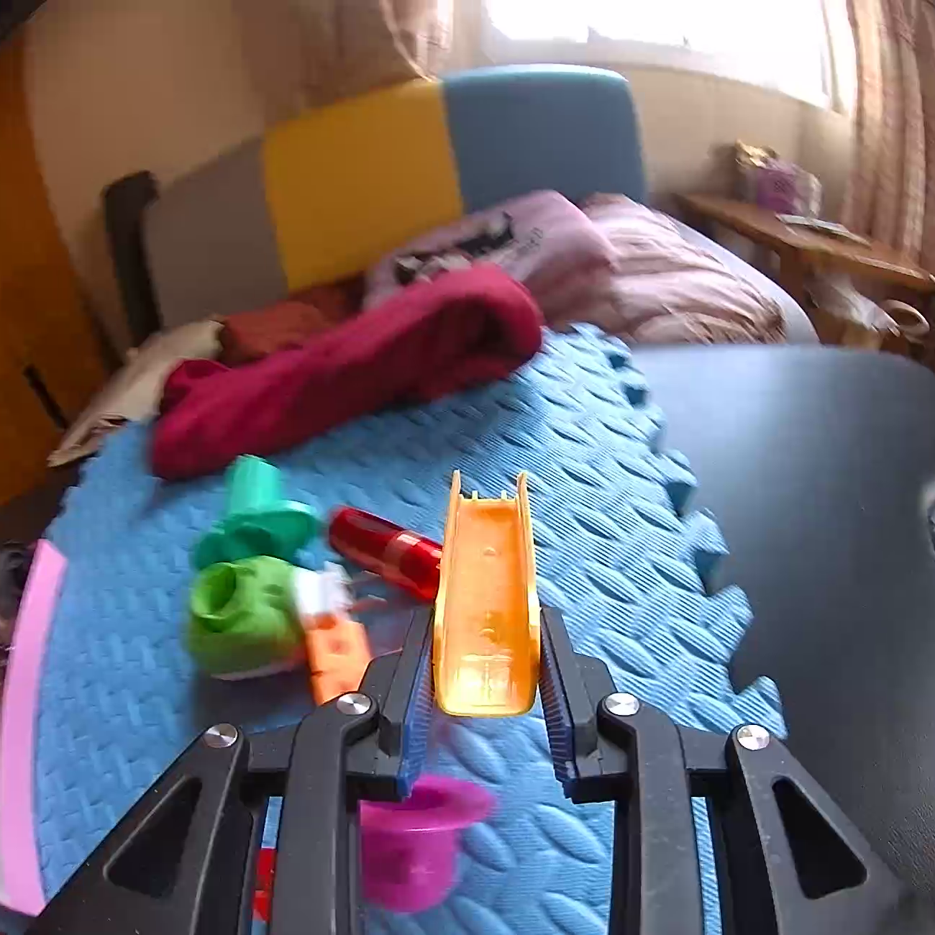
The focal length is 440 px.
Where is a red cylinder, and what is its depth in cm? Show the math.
Location: (388, 550)
Edges: (373, 574), (398, 525)
Span in pixels = sqrt((398 - 373)**2 + (574 - 525)**2) = 55 px
Actual span ~ 2.4 cm
Depth = focal length * actual span / span in pixels = 440 * 2.4 / 55 = 19.2 cm
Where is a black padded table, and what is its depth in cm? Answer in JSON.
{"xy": [855, 503], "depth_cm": 20.8}
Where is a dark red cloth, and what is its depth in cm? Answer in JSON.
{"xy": [351, 367], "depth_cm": 26.2}
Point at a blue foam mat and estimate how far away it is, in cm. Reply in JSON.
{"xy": [567, 460], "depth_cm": 24.4}
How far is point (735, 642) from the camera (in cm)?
16.0
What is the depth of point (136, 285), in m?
0.767
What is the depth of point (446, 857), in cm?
10.3
